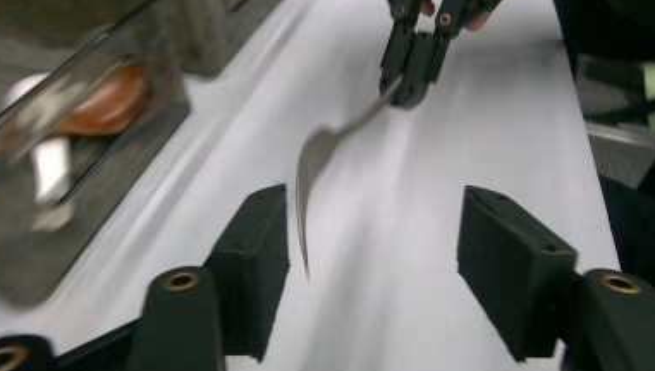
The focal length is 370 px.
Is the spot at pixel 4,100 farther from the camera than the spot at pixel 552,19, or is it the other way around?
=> the spot at pixel 552,19
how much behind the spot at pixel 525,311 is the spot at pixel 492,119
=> 19.2 cm
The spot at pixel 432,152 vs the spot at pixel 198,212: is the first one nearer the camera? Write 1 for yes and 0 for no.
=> 0
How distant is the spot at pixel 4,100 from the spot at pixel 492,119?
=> 33.4 cm
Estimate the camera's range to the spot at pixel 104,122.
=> 20.7 cm
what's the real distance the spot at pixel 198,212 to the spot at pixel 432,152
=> 14.8 cm
